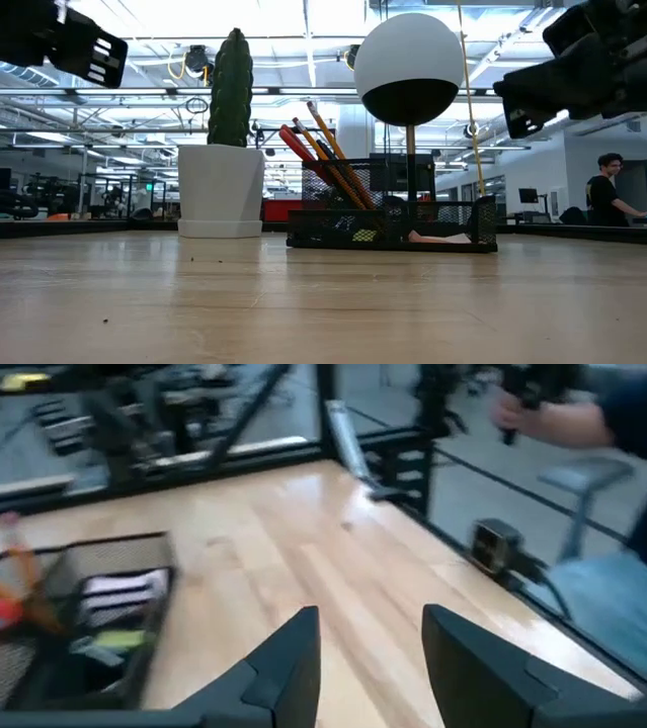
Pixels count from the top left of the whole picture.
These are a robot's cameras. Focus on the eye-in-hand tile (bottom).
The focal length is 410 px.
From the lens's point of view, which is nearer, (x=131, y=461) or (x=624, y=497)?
(x=131, y=461)

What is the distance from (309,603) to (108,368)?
33.7cm

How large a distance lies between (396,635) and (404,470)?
53.3cm

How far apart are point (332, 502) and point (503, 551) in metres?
0.27

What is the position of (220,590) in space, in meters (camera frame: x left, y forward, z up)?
(0.108, 0.431, -0.046)

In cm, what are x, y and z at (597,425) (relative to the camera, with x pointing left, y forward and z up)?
(-44.4, 64.7, 19.6)

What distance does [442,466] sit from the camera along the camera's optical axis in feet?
9.61

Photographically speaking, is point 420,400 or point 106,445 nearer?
point 106,445

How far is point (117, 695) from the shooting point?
278 millimetres

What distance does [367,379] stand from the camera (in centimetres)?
539.2

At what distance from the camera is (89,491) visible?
2.094 feet

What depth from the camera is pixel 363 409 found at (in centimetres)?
438.2

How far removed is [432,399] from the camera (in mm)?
797

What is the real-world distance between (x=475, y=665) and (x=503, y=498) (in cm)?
261.4

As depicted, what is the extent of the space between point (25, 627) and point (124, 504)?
0.35 meters

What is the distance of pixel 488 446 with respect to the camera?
324.4 cm

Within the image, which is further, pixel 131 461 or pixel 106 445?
pixel 131 461

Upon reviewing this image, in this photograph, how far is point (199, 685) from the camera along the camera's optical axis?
1.052ft

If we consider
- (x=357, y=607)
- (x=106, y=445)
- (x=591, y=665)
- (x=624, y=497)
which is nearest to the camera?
(x=591, y=665)

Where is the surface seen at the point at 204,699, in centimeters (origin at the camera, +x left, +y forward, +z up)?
(1.8, 6.1, -2.3)

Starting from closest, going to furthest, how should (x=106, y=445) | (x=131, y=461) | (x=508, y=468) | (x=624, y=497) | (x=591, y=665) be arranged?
(x=591, y=665), (x=106, y=445), (x=131, y=461), (x=624, y=497), (x=508, y=468)

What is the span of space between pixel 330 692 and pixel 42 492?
0.60 m

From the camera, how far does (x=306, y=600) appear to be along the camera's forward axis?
1.337ft
